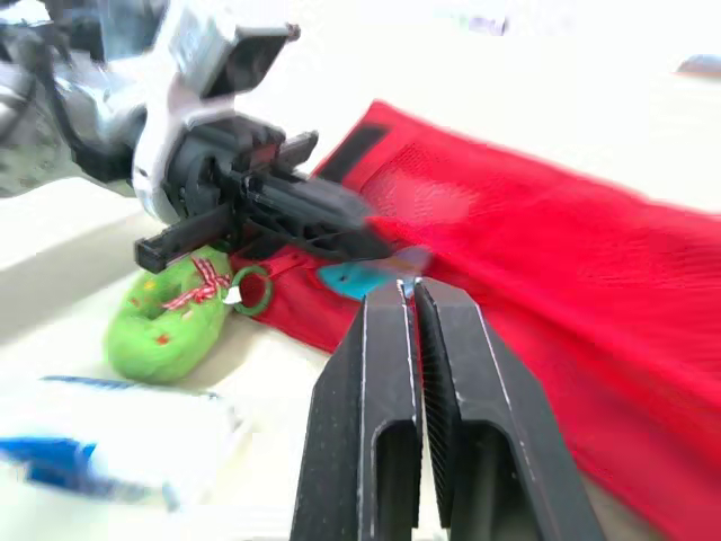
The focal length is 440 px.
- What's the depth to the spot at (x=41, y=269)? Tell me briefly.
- Maybe 25.5 cm.
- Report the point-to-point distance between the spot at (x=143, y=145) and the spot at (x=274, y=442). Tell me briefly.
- About 13.7 cm.
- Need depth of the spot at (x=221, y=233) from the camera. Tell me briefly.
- Close to 20.3 cm.
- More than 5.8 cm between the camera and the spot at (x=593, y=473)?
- yes
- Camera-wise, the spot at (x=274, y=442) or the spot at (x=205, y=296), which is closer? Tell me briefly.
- The spot at (x=274, y=442) is closer to the camera.
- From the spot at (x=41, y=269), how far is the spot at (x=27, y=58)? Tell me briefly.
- Estimated: 11.7 cm.
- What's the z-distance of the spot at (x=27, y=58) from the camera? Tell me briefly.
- Somewhere near 19.9 cm.
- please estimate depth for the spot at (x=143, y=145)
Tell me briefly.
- Approximately 19.1 cm.
